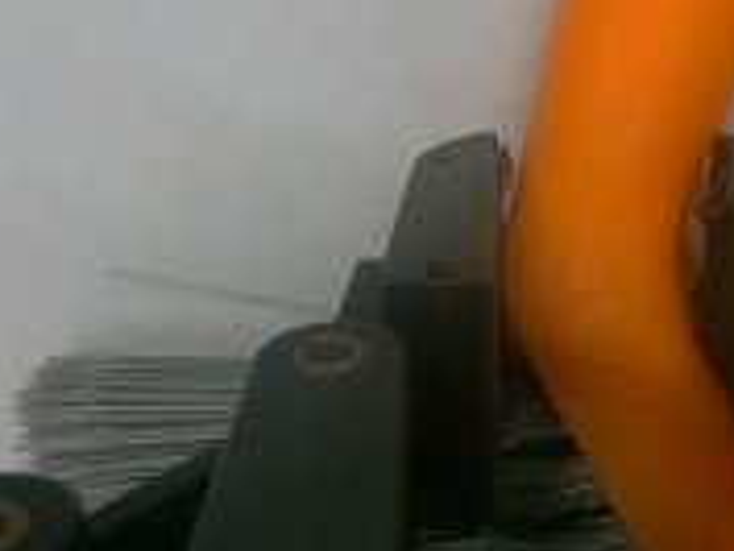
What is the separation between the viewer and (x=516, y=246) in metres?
0.086

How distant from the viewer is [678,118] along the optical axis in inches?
3.19

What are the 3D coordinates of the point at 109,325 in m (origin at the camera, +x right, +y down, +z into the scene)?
(-0.031, 0.006, 0.123)

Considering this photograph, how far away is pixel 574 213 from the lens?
0.269ft

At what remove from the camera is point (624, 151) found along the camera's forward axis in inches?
3.18

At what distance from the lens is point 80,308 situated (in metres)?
0.124

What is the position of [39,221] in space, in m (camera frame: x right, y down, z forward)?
(-0.041, -0.007, 0.126)

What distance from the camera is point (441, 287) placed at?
7.1 centimetres

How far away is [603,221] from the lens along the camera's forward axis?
8.1 centimetres

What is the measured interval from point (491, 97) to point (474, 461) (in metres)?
0.053

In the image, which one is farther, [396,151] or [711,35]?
[396,151]

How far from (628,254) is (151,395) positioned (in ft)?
0.209

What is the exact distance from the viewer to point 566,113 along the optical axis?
8.3 cm

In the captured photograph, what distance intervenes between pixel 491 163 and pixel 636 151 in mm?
16

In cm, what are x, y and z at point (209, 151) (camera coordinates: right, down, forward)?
(-1.9, -1.6, 12.1)

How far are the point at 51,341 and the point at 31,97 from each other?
32mm

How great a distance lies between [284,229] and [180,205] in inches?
0.56

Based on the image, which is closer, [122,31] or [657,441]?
[657,441]

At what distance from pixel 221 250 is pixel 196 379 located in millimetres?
16

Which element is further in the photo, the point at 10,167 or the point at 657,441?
the point at 10,167

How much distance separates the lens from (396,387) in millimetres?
67
